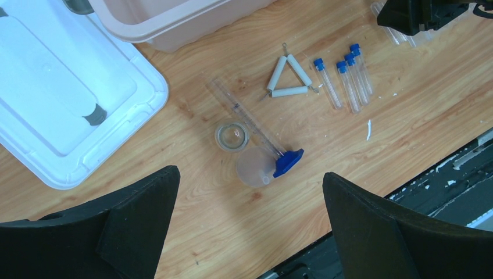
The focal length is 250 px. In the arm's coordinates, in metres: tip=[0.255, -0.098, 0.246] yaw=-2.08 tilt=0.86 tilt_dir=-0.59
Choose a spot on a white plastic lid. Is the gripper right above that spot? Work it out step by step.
White plastic lid: pixel (84, 89)
Where the gripper would land: (237, 151)
Gap right in the image ≈ -0.219 m
Gap up in the image ≈ 0.086 m
Image right, in the arm's axes = (cos(yaw), sin(yaw)) = (cos(-2.08), sin(-2.08)) = (-0.487, -0.873)
Image up, in the arm's axes = (-sin(yaw), cos(yaw)) = (0.873, -0.487)
Move = gap right * image right + gap up * image up = -0.219 * (-0.487, -0.873) + 0.086 * (0.873, -0.487) = (0.182, 0.149) m
Goal = tip + move = (0.255, -0.098) + (0.182, 0.149) = (0.437, 0.051) m
Distance to move = sqrt(0.182^2 + 0.149^2) = 0.235 m
Lined up (within 0.02 m)? 0.235 >= 0.02, so no
